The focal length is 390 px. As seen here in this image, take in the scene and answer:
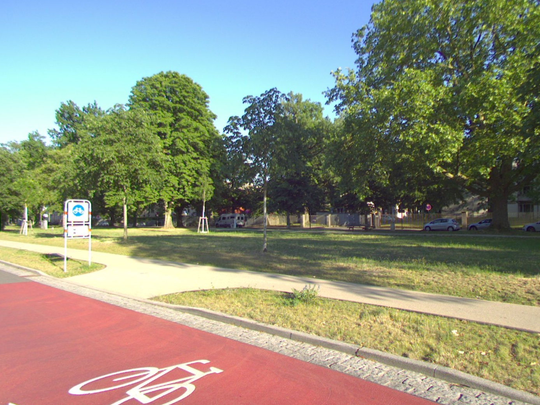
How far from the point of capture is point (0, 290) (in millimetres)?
9197

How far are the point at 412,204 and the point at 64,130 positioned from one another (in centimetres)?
6694

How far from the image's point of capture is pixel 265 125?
14.5 metres

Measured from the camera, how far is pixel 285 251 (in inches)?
589

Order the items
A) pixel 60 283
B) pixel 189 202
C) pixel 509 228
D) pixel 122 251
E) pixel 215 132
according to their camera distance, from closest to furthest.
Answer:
pixel 60 283, pixel 122 251, pixel 509 228, pixel 215 132, pixel 189 202

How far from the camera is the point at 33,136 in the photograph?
73615 mm

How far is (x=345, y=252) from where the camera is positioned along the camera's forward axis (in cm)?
1418

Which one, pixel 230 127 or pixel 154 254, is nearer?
pixel 230 127

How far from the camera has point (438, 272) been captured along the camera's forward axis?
878 cm

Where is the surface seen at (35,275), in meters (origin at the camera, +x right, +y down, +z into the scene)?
(-7.25, 2.19, 12.35)

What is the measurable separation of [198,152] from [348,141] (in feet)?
82.0

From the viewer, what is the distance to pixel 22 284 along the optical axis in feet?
33.3

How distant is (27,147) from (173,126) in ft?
137

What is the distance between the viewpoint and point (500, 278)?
779 cm

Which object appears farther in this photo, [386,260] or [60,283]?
[386,260]

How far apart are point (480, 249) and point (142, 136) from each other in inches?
660

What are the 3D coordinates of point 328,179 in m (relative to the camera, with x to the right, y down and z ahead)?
(9.16, -3.49, 60.37)

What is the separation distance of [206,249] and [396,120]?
1385 cm

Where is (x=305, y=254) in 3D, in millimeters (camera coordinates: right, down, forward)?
(1257, 1761, 13374)

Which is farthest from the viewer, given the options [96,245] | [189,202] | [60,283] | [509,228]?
[189,202]

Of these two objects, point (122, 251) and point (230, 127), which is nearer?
point (230, 127)

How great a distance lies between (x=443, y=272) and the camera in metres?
8.69

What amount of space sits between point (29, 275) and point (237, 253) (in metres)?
6.44
